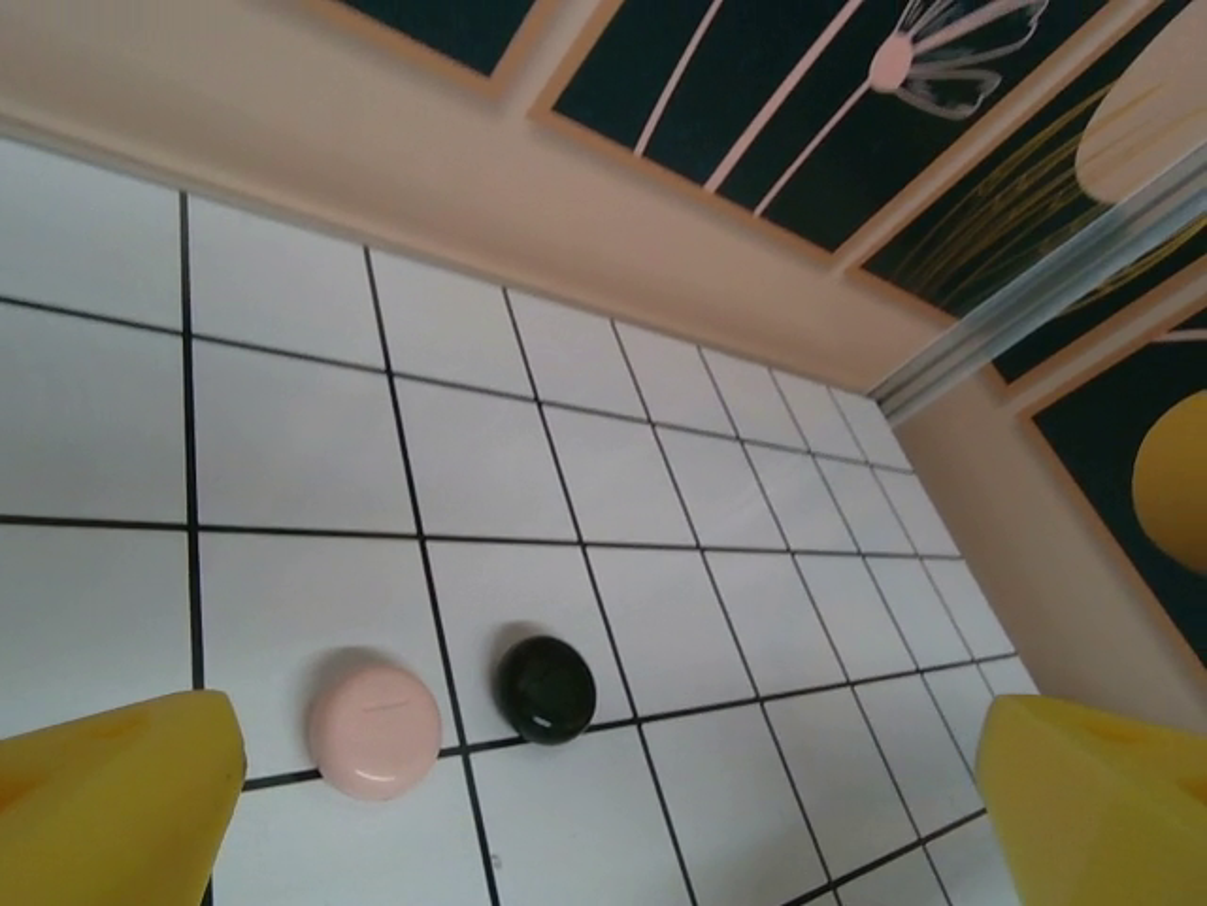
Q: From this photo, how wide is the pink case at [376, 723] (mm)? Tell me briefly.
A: About 47 millimetres, judging by the image.
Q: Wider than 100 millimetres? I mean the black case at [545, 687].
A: No.
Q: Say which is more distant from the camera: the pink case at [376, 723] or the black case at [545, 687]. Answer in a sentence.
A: The black case, it's more distant.
